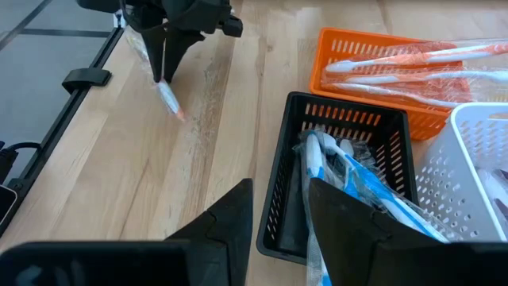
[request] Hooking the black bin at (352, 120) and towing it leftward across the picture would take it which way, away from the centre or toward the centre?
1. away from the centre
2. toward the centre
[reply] 2.
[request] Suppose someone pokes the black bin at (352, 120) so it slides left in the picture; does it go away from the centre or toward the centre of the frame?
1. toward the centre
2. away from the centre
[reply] 1.
